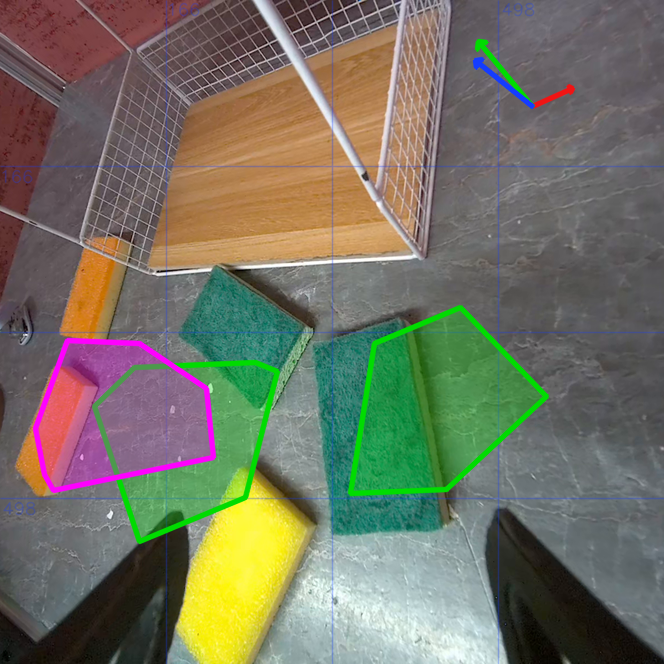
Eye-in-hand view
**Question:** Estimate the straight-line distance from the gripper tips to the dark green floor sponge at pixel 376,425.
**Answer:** The fingertips are 143mm from the dark green floor sponge at pixel 376,425.

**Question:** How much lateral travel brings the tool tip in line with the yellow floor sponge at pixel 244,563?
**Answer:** 57mm left or so.

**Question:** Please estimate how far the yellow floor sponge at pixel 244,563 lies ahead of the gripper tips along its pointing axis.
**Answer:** 97mm in the pointing direction.

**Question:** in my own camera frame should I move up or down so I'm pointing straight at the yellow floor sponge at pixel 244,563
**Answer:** Needs to go down.

